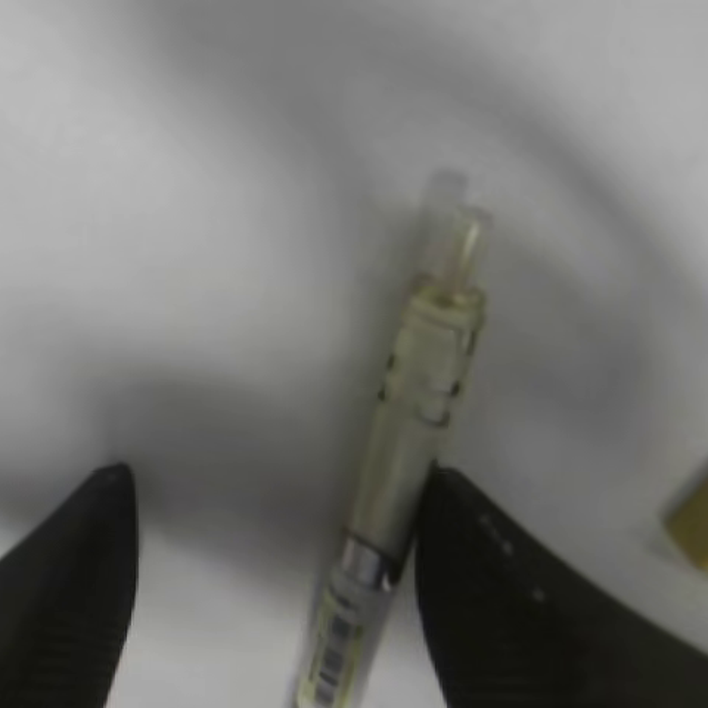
Find the gripper displacement, left-right and up-down in the camera view, that aligns it with the pen at (416, 413). Use a full sentence. Answer: For the TCP to aim directly at the pen at (416, 413), the required in-plane correction is 1 in right and 1 in up.
